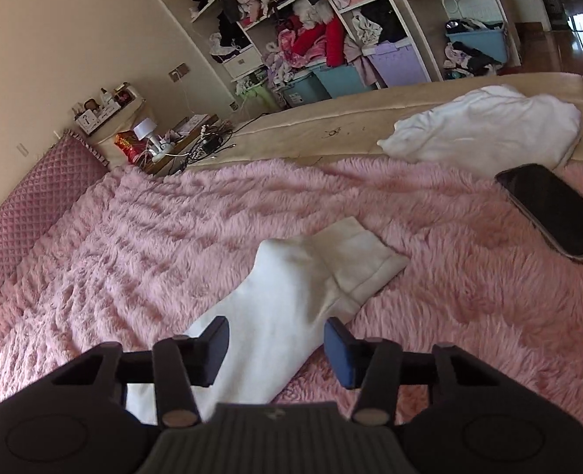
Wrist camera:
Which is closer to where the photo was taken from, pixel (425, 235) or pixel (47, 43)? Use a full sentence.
Looking at pixel (425, 235) and pixel (47, 43), what sits nearer the lens is pixel (425, 235).
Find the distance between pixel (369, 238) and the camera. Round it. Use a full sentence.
Pixel (369, 238) lies at roughly 30 centimeters from the camera.
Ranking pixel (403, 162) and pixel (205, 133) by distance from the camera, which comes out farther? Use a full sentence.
Of pixel (403, 162) and pixel (205, 133), the one farther from the camera is pixel (205, 133).
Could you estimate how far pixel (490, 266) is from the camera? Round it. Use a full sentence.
Along the camera's viewing axis, pixel (490, 266) is 21 centimeters out.
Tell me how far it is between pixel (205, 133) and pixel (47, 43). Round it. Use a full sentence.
The Euclidean distance from pixel (205, 133) to pixel (47, 43) measures 164 centimeters.
